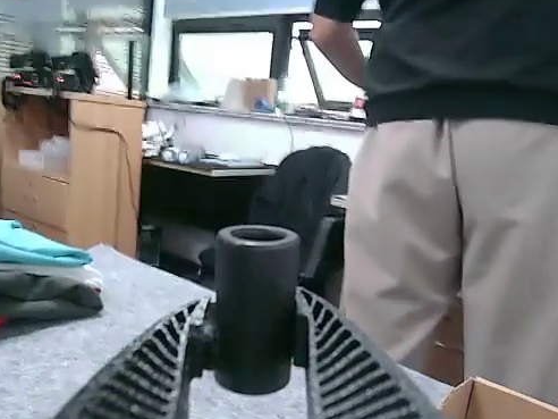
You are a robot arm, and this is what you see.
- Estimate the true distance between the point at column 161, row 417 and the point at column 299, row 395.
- About 12.0 inches
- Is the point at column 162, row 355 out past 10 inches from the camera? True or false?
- False
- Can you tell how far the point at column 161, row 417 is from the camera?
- About 3.5 inches
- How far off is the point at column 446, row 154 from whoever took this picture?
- About 22.2 inches
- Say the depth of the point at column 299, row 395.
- About 14.8 inches
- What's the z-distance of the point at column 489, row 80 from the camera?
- About 20.4 inches
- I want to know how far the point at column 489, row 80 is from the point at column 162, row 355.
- About 19.7 inches
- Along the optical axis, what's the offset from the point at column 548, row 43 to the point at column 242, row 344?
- About -14.9 inches
